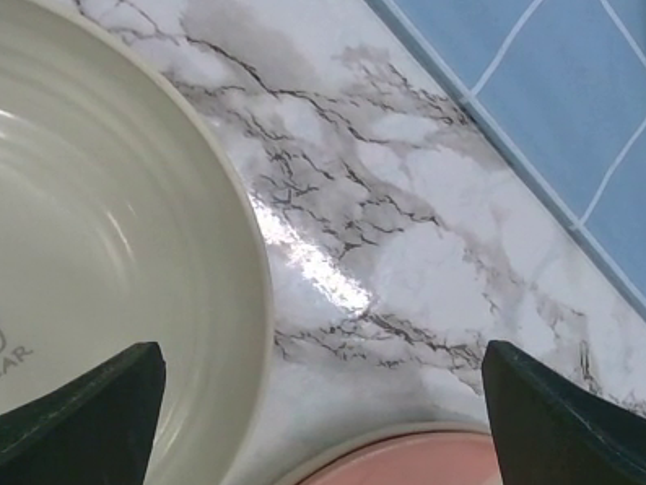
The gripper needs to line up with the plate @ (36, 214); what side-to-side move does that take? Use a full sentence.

Measured left/right from the fingertips, the plate @ (36, 214) sits 89 mm to the left.

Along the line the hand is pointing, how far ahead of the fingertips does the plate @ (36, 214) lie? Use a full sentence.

Along the tool axis, the plate @ (36, 214) sits beyond the tool tip by 61 mm.

